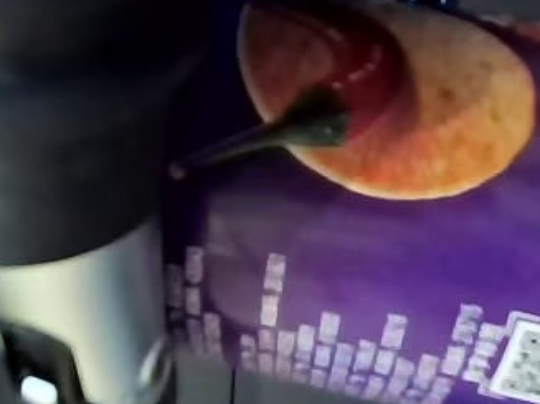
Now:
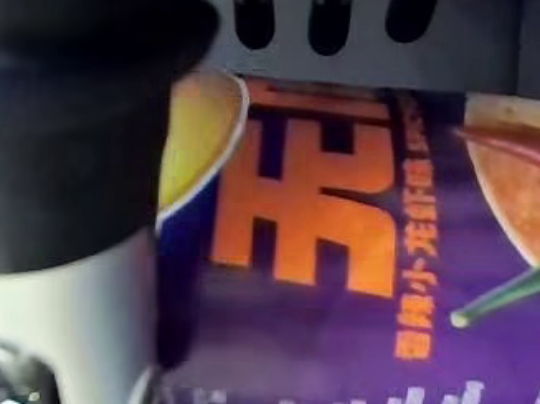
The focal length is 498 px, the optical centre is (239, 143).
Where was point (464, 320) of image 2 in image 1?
moved
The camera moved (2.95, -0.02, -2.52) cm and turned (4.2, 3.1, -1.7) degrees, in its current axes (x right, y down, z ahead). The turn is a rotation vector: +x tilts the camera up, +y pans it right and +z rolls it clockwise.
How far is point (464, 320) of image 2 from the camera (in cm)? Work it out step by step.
Same point in image 1: it moved, so can't triangulate
Depth ≈ 7.4 cm
